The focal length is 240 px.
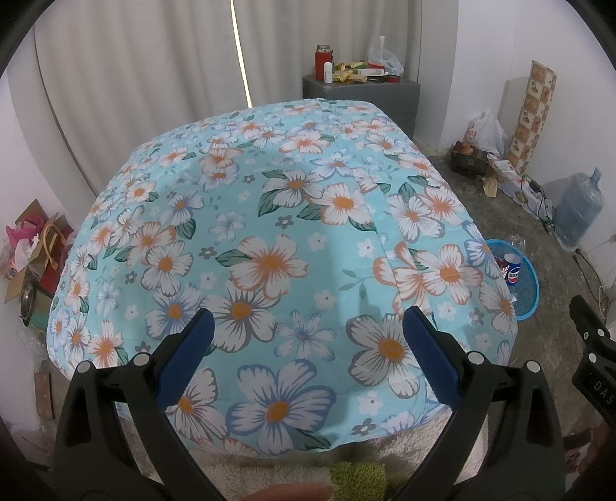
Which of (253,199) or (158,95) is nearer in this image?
(253,199)

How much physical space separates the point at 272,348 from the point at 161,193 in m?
0.284

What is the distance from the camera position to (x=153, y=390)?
1.98 inches

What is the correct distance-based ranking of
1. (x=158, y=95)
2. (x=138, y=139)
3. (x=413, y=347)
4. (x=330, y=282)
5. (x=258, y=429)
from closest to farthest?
1. (x=413, y=347)
2. (x=258, y=429)
3. (x=330, y=282)
4. (x=158, y=95)
5. (x=138, y=139)

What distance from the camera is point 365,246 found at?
21.7 cm

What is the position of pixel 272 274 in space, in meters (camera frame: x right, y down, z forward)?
(-0.033, 0.025, 0.205)

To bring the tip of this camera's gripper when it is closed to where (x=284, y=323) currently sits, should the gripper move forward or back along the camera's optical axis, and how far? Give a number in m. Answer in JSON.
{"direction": "forward", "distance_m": 0.047}

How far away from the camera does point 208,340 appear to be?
0.093 meters

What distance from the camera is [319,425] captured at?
4.96 inches

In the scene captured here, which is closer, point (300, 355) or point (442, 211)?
point (300, 355)

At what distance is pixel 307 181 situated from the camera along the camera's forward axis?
0.914ft

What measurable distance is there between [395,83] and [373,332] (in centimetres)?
120.0

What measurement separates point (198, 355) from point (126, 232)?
0.907ft

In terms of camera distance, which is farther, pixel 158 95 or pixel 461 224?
pixel 158 95

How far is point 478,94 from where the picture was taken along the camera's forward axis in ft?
2.954

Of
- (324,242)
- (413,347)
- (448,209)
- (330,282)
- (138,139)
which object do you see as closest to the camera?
(413,347)

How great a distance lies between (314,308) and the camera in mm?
184

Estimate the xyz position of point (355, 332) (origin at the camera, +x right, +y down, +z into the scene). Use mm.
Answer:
(35, 65, 170)

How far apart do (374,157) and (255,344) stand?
0.965 feet

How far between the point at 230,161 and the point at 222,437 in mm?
346

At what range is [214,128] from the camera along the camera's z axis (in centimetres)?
42.9

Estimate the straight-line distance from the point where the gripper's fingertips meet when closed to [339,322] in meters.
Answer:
0.056

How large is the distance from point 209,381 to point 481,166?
1384mm

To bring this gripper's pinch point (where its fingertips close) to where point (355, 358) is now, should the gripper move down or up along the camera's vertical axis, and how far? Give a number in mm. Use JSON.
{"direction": "down", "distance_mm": 46}

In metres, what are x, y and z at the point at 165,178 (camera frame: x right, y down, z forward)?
(-0.238, -0.112, 0.328)

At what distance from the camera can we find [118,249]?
0.238 meters

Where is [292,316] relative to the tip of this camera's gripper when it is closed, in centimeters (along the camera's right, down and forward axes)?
(-1.3, 2.0, 5.0)
